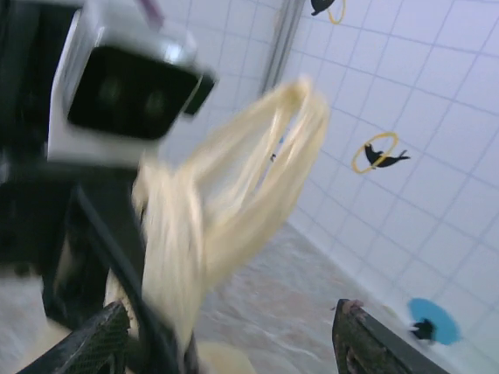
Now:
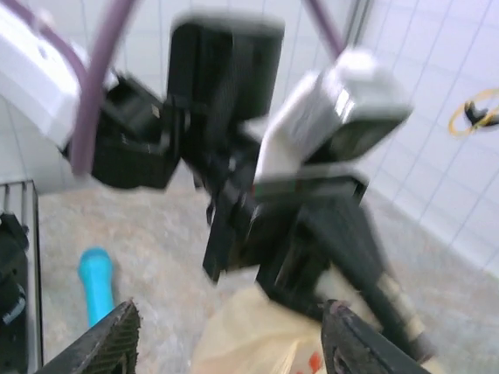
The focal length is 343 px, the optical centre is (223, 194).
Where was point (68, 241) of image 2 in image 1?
out of view
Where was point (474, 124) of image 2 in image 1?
[372, 164]
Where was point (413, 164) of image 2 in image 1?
[323, 200]
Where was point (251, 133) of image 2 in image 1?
hidden
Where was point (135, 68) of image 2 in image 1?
hidden
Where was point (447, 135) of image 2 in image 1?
[351, 174]
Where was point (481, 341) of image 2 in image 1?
hidden
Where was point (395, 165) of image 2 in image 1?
[307, 201]
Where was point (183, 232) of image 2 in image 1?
hidden
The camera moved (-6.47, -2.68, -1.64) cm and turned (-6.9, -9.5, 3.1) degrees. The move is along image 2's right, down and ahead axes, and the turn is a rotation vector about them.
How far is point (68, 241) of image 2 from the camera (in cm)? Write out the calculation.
Same point in image 1: out of view, so can't triangulate
Depth by eye ≈ 57.0 cm
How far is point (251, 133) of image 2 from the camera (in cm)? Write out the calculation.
Same point in image 1: hidden, so can't triangulate
Depth by eye ≈ 23.3 cm
